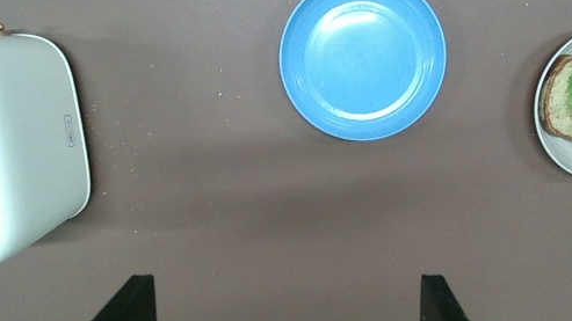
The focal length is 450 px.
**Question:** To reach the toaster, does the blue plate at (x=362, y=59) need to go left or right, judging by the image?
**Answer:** left

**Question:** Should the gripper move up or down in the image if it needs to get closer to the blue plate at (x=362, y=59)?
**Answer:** up

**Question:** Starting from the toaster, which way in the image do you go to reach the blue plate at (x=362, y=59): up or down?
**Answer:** up

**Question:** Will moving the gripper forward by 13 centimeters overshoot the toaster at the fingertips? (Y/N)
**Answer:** N

